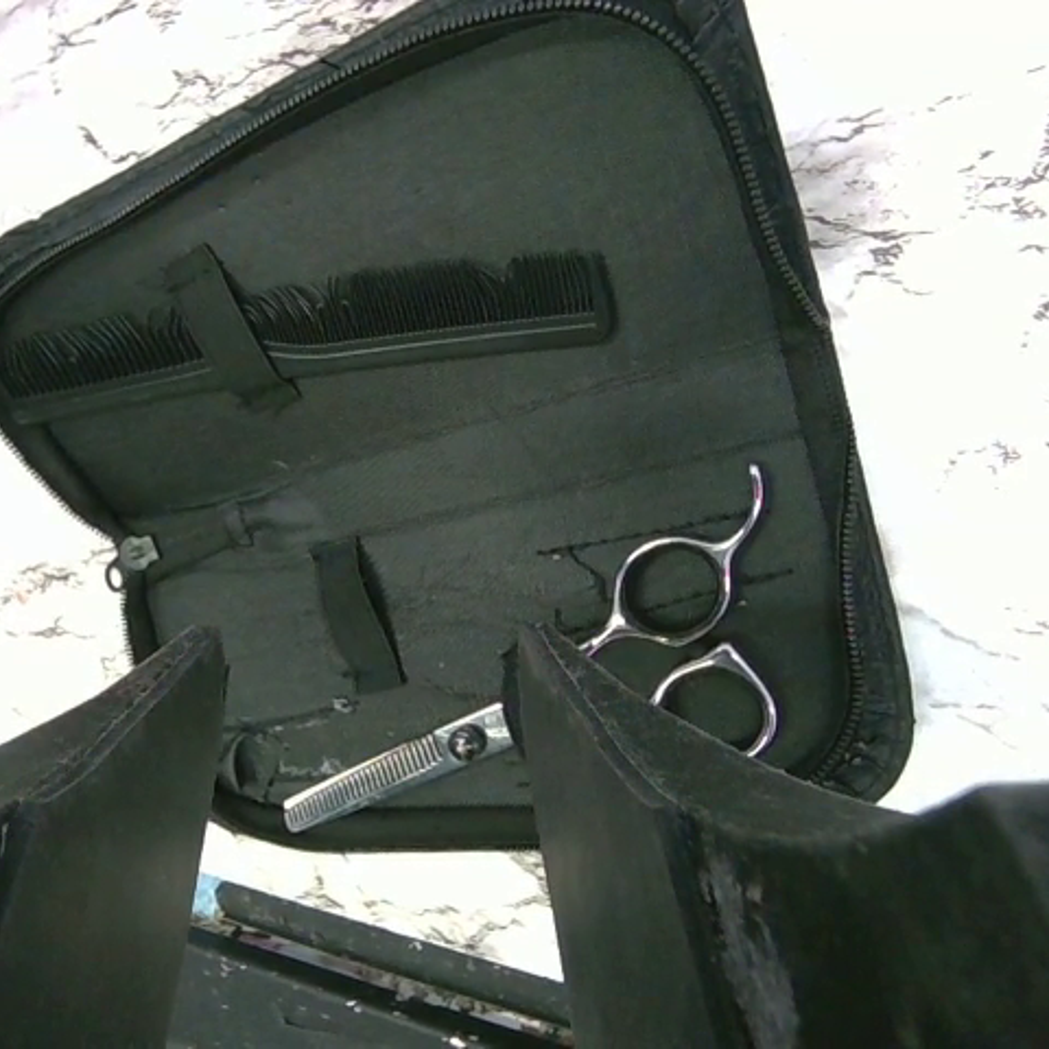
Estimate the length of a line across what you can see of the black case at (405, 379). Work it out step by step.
Physical size ≈ 19.1 cm
Opposite edges: (331, 55), (514, 847)
Size in the image = sqrt((514 - 331)^2 + (847 - 55)^2) = 813 px
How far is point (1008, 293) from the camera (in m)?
0.16
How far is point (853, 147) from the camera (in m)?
0.17
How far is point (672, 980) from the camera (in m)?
0.07
